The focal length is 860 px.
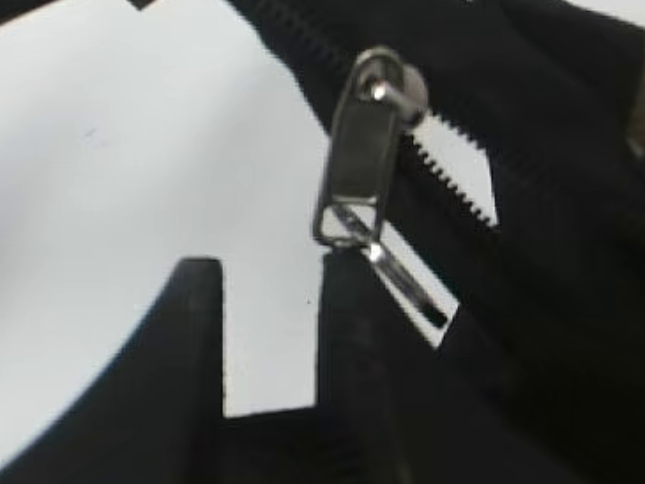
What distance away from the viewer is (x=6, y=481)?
0.071m

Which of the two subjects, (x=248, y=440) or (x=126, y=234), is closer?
(x=248, y=440)

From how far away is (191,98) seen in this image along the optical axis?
0.377 m

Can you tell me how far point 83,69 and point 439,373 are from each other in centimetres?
34.9

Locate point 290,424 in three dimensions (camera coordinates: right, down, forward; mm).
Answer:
(-5, 25, 124)

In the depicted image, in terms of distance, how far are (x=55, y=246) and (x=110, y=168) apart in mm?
40

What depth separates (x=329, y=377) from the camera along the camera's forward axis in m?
0.106

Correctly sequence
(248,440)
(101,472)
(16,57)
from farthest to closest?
(16,57)
(248,440)
(101,472)

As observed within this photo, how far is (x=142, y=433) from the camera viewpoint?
0.078m

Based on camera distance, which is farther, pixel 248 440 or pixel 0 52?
pixel 0 52

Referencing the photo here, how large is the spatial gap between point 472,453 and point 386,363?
0.016 metres

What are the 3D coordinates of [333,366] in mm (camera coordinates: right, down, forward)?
(1, 14, 102)

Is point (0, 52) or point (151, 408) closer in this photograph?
point (151, 408)

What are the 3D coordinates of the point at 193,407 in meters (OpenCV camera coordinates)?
(-0.013, 0.016, 0.086)

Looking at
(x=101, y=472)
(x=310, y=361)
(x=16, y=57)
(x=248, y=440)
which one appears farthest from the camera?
(x=16, y=57)

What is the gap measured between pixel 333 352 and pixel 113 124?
1.001 feet

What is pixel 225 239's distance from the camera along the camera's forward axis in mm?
347

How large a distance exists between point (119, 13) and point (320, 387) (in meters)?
0.337

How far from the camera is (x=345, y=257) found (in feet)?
0.378

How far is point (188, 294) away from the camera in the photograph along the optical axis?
10.4 cm

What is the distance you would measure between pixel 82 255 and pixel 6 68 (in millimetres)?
119

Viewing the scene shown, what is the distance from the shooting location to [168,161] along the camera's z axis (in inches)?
14.50

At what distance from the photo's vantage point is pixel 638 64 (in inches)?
4.71
